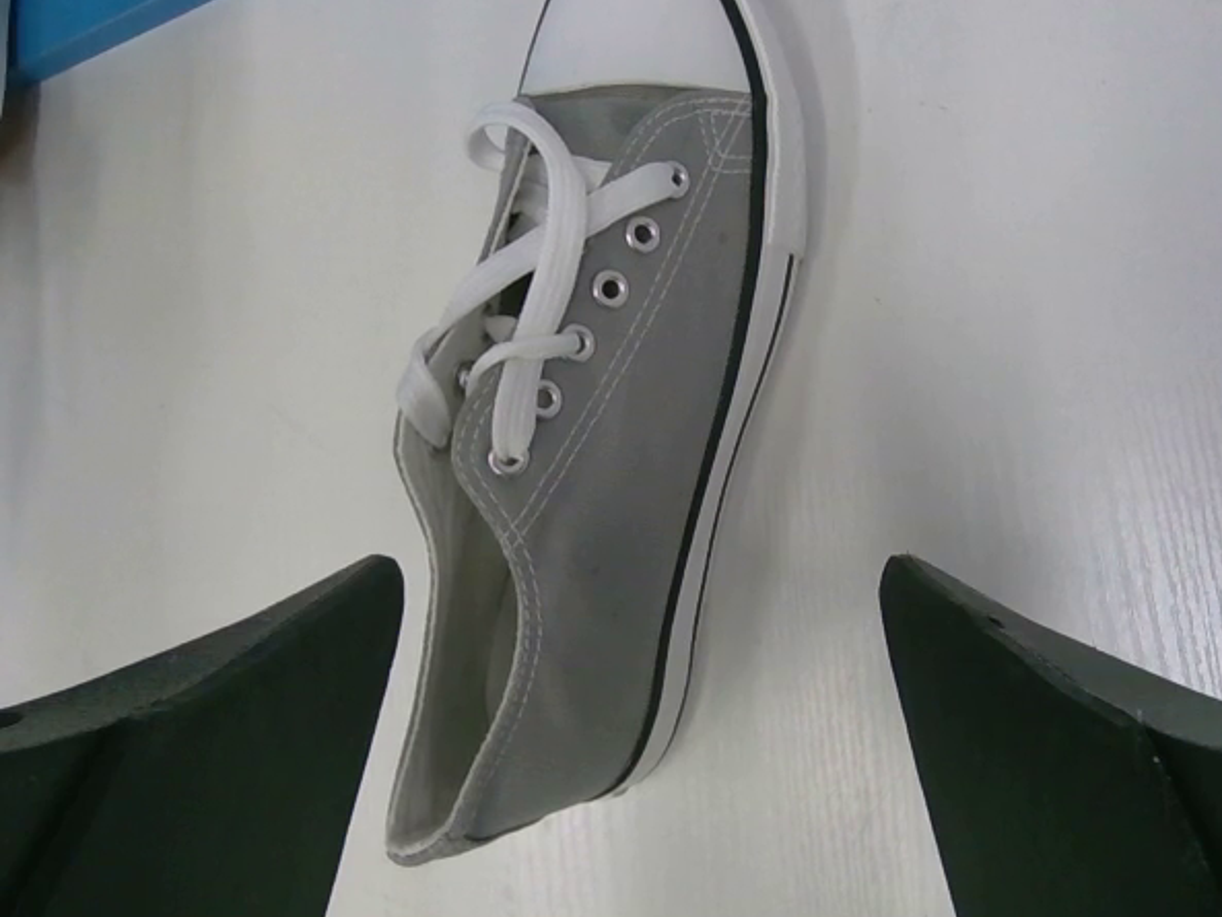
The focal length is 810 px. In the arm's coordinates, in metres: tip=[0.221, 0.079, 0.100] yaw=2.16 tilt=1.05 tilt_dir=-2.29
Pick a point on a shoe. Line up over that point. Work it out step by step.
Shoe: pixel (584, 382)
Where the gripper would land: (772, 567)
Error right in the image ≈ -0.029 m
Error up in the image ≈ 0.045 m
Image right, in the arm's axes = (cos(yaw), sin(yaw)) = (cos(2.16), sin(2.16)) = (-0.556, 0.831)
Image up, in the arm's axes = (-sin(yaw), cos(yaw)) = (-0.831, -0.556)
Move = error right * image right + error up * image up = -0.029 * (-0.556, 0.831) + 0.045 * (-0.831, -0.556) = (-0.021, -0.049) m
New position = tip + move = (0.221, 0.079) + (-0.021, -0.049) = (0.200, 0.030) m
Length of the move = sqrt((-0.021)^2 + (-0.049)^2) = 0.053 m
Lined up to begin with (within 0.02 m)? 0.053 >= 0.02, so no
